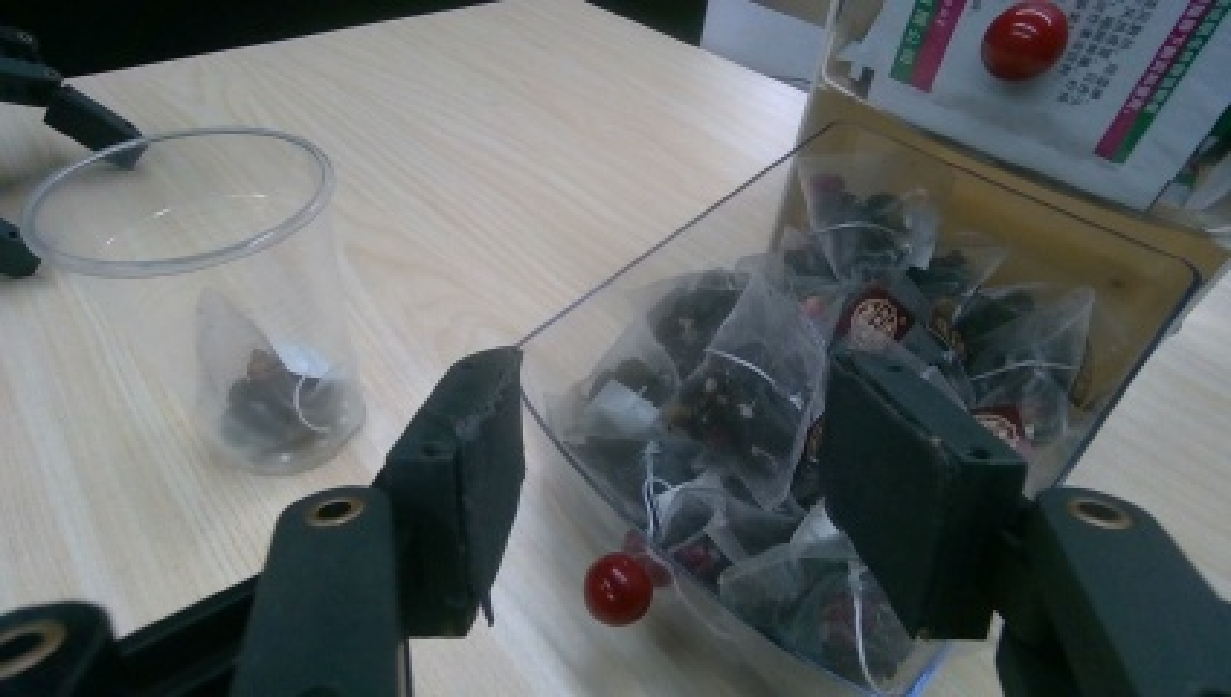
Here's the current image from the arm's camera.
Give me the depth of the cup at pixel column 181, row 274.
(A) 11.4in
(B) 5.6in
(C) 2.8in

B

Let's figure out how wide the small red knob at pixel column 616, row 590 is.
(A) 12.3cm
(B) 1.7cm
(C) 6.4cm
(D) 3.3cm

B

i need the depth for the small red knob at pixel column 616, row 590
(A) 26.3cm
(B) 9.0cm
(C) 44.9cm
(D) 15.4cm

D

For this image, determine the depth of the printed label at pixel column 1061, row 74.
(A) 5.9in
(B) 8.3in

A

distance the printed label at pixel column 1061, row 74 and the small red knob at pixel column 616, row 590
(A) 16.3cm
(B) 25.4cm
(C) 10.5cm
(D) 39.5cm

A

